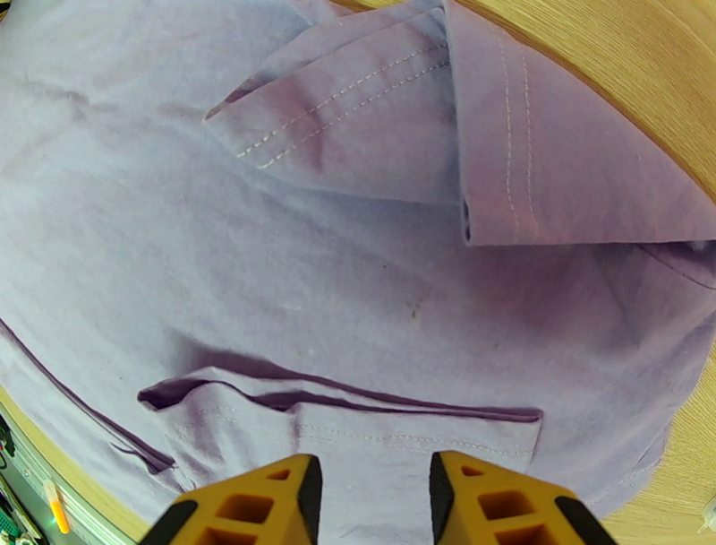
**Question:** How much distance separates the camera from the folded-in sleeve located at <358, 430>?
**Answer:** 14.5 centimetres

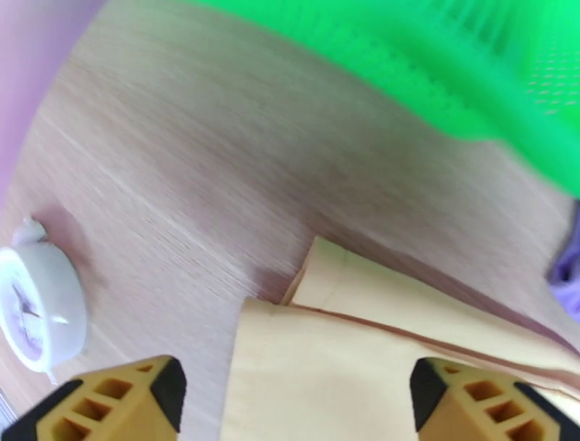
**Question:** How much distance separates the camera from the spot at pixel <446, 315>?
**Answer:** 13.8 centimetres

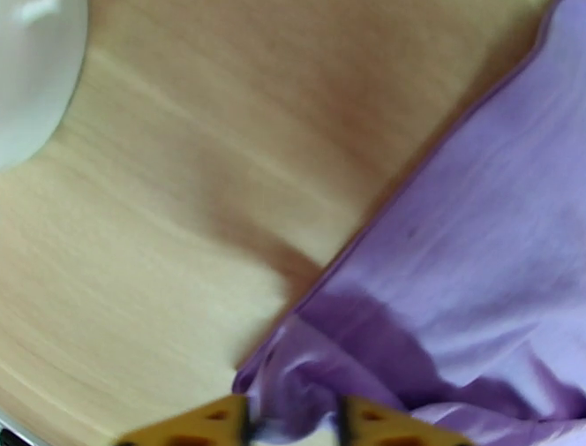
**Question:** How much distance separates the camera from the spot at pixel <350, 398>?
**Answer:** 8.4 centimetres

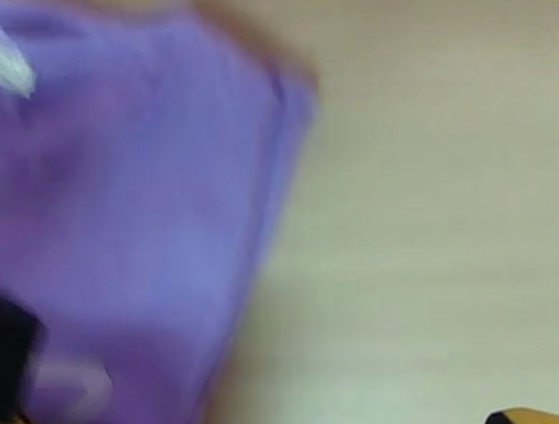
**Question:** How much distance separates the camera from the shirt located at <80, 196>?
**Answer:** 27.8 centimetres

